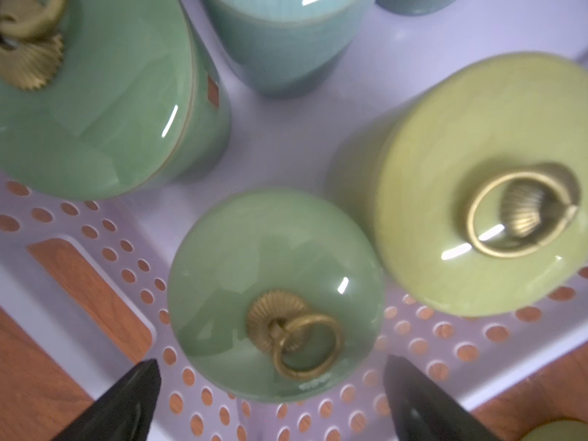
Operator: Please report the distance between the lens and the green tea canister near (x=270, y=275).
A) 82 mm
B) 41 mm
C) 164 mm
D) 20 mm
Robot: A)
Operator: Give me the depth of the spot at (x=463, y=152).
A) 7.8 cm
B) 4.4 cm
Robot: A)
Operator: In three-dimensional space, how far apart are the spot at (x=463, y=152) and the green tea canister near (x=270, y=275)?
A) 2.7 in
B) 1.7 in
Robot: A)
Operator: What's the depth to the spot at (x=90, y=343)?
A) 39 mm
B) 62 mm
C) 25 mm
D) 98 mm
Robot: D)
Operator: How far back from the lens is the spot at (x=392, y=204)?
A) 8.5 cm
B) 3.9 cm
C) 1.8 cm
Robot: A)
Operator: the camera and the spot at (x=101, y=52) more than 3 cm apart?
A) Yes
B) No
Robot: A)
